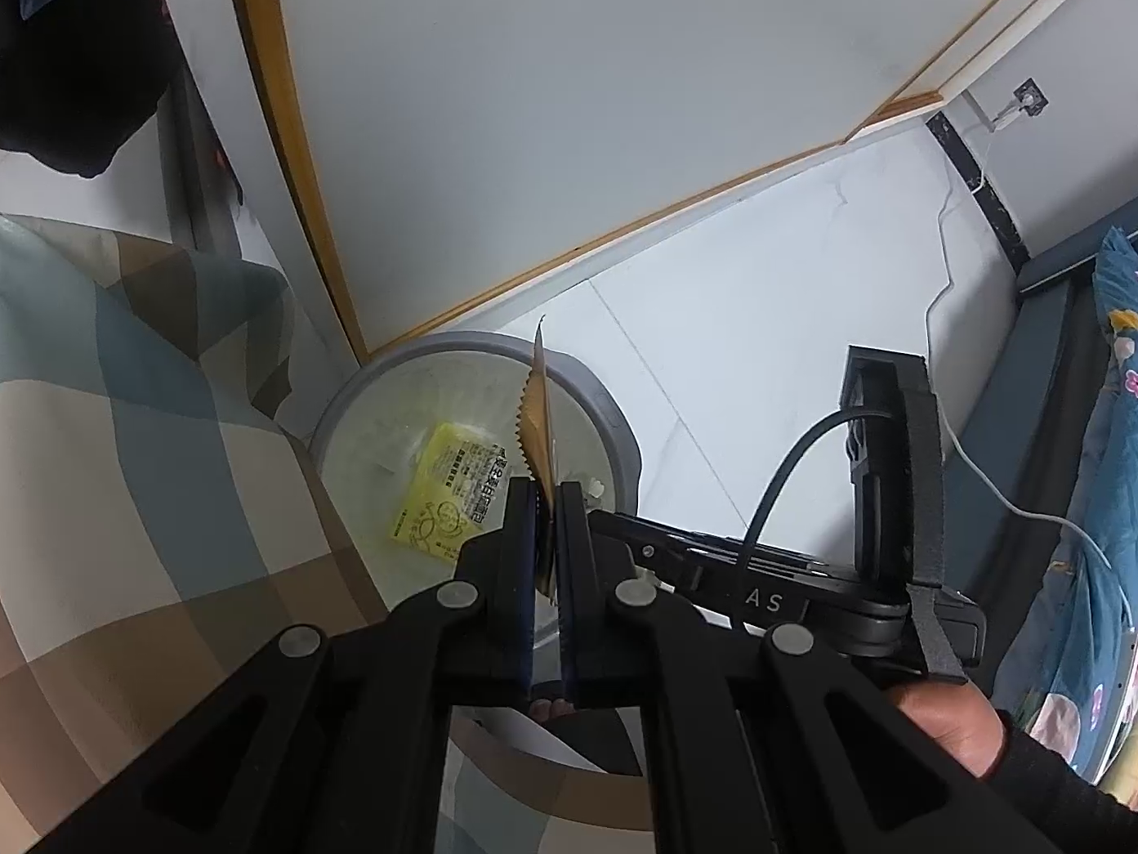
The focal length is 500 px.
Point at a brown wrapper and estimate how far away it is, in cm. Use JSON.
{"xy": [538, 422], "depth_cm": 11.3}
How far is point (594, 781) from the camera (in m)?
0.198
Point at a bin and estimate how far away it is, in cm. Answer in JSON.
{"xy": [608, 405], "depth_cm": 32.7}
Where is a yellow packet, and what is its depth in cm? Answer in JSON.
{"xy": [452, 495], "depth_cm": 44.6}
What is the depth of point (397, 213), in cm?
24.2
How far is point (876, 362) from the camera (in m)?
0.153
